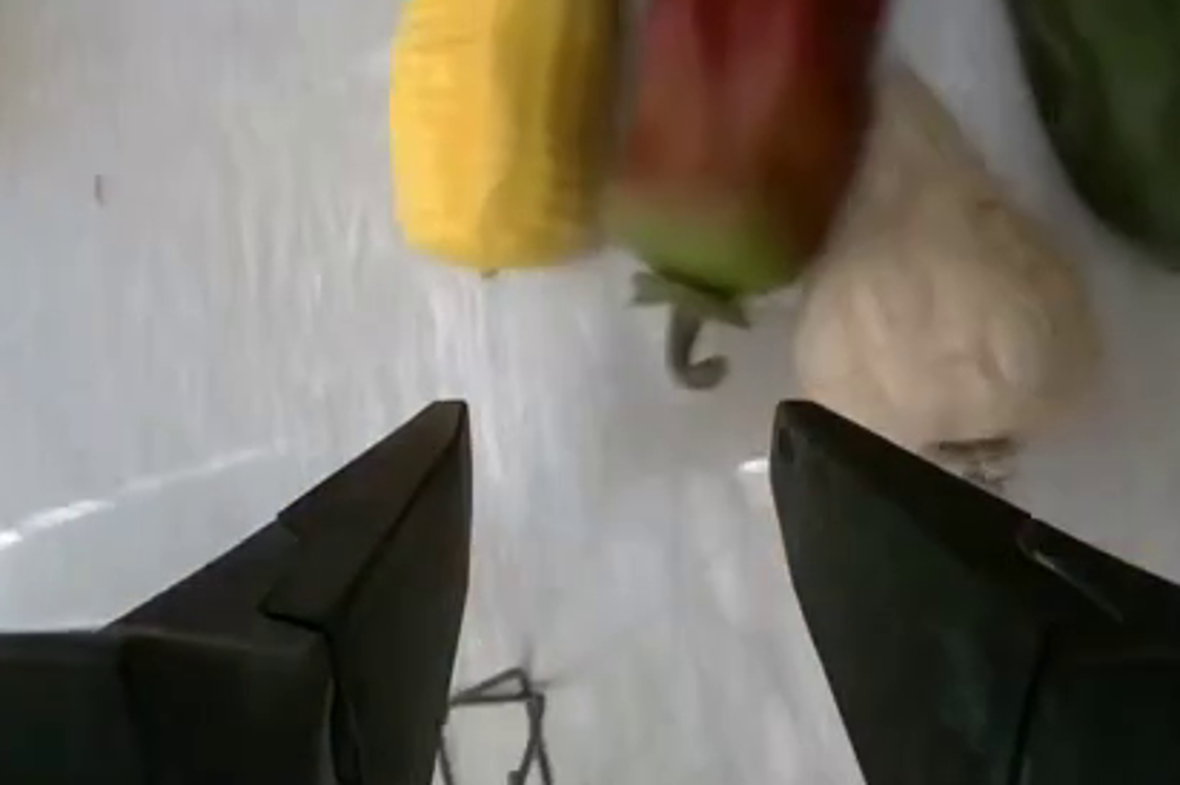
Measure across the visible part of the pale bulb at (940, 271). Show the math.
True size ≈ 4.7 cm
Endpoints: (828, 232), (1095, 327)
Size in the image = √((1095 - 828)² + (327 - 232)²) = 283 px
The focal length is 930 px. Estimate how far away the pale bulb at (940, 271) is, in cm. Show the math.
Distance = focal length · true size / size in the image = 930 · 4.7 / 283 = 15.4 cm
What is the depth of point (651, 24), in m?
0.165
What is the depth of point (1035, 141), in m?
0.170
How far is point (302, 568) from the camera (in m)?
0.066
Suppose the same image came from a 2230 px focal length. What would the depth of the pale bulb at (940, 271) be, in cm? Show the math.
Distance = focal length · true size / size in the image = 2230 · 4.7 / 283 = 37.0 cm
